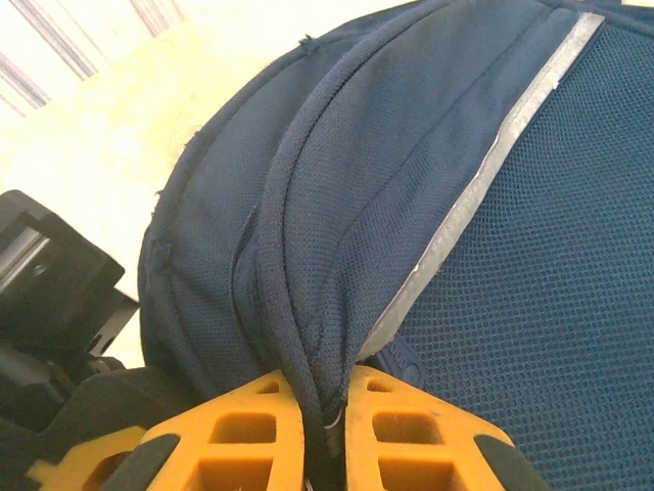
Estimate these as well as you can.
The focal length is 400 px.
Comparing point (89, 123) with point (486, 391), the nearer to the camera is point (486, 391).
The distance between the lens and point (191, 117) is 396 millimeters.
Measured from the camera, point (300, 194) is 96 millimeters away.
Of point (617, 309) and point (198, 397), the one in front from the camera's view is point (198, 397).
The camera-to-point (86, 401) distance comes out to 85 millimeters.
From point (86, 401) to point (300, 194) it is 65 millimeters.
